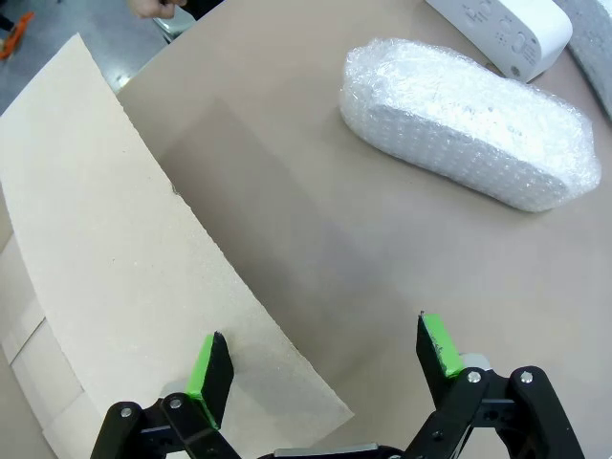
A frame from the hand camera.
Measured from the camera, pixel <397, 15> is 261 mm away.
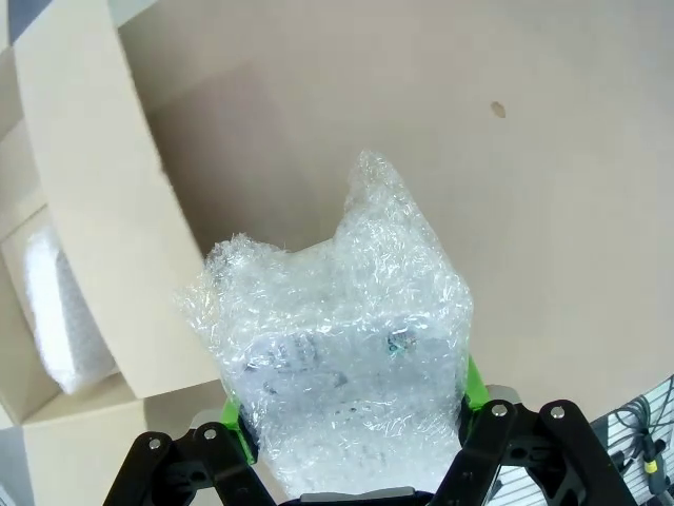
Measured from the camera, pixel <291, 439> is 115 mm away.
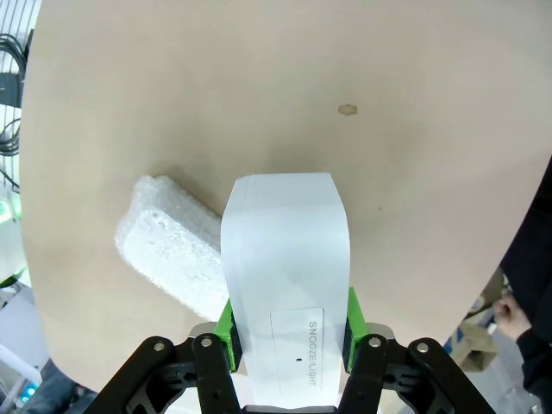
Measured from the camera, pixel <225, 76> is 251 mm away.
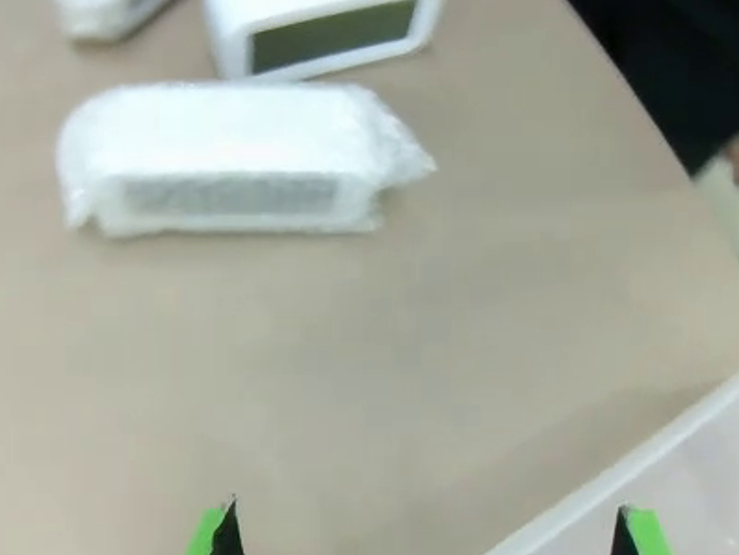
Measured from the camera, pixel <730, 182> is 1582 mm away.
